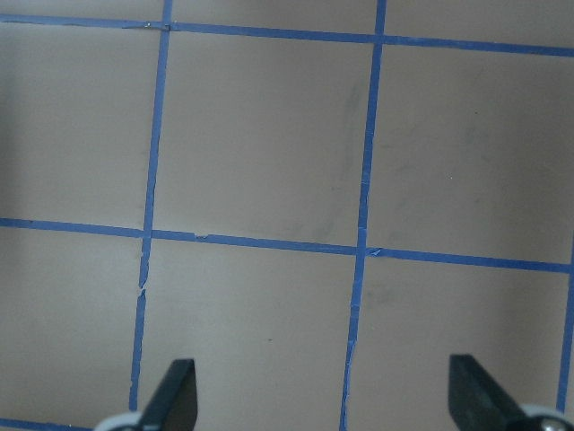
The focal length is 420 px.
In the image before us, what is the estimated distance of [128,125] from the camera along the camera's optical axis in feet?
1.565

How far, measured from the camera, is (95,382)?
1.577 feet

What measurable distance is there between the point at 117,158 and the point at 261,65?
0.641ft

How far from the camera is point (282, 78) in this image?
18.49 inches

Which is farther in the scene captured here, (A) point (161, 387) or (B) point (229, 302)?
(B) point (229, 302)

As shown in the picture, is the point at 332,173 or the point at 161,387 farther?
the point at 332,173

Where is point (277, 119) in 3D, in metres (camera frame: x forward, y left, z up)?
(0.470, 0.012, 0.109)

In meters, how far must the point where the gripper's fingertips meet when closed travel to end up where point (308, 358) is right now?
0.328

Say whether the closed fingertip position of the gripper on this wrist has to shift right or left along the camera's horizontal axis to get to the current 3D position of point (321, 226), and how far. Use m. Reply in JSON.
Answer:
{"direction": "right", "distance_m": 0.025}

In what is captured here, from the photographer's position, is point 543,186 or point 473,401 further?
point 543,186

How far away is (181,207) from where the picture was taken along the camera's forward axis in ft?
1.561

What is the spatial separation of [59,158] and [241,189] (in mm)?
214

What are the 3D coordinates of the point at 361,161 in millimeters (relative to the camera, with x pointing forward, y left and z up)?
(467, -82, 62)

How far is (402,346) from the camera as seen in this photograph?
1.533 feet

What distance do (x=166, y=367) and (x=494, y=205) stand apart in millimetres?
413

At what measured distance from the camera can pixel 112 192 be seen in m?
0.478

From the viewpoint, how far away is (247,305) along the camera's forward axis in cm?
47.4

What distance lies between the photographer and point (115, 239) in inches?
18.84

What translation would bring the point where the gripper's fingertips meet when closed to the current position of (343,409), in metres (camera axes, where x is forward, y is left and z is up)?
(0.310, -0.050, -0.159)

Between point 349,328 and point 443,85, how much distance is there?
29.0cm

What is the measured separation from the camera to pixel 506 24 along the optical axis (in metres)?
0.459

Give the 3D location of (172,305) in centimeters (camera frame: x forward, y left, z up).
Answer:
(47.7, 13.2, -10.2)

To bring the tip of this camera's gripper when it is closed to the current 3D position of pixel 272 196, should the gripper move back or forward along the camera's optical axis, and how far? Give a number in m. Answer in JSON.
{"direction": "forward", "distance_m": 0.311}

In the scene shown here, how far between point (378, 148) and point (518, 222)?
175 mm

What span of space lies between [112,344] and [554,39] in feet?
1.981
